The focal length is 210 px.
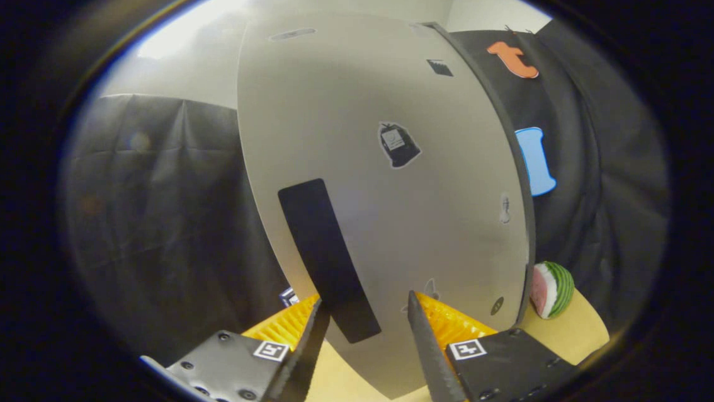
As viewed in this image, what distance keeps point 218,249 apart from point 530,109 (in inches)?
55.48

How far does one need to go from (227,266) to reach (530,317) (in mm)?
1119

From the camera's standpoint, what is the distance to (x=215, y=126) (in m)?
0.721

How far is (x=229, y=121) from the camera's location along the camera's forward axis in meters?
0.792

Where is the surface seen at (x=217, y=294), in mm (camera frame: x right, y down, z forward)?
(-565, 404, 594)

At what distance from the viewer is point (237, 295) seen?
2.147 feet

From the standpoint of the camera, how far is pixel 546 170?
547 mm

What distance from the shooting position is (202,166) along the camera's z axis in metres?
0.661

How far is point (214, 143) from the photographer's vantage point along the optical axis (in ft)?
2.346

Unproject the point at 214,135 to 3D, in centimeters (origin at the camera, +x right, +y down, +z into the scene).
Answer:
(-64.3, -34.4, 71.8)

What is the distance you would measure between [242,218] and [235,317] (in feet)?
1.590

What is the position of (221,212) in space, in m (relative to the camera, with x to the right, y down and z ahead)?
(-0.551, 0.044, 0.710)

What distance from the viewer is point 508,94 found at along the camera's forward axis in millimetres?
567

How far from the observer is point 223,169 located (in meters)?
0.742

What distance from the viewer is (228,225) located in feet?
2.367

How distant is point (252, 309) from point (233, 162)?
727mm

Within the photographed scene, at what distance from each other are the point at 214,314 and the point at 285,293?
1.179ft
